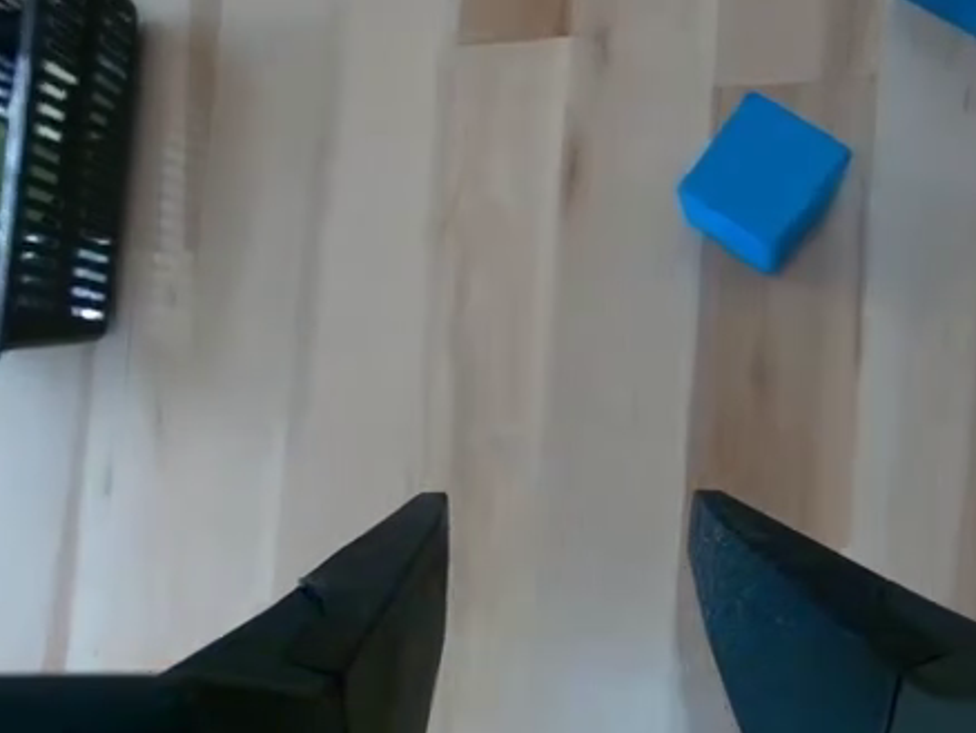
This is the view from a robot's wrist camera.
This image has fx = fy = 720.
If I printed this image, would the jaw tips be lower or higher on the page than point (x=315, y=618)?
In the image, the jaw tips appear higher than point (x=315, y=618).
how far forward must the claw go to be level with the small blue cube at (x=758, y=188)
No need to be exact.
9cm along the approach axis.
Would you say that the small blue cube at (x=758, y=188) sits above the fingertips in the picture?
Yes.
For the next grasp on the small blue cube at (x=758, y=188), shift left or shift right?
Right, as far as I can tell.
